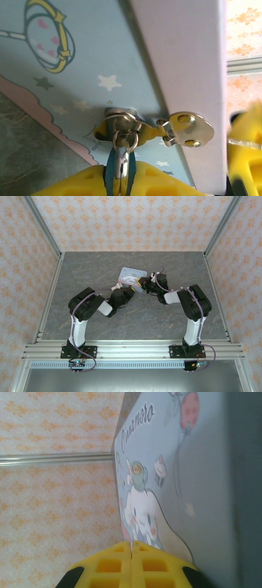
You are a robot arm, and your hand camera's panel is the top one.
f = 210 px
the padlock at (121, 157) depth value: 0.068 metres
point (32, 188) depth from viewpoint: 0.086 metres
point-to-point distance the padlock at (121, 157)–point (36, 186): 0.047 metres
point (32, 188) distance from point (254, 24): 0.629 metres
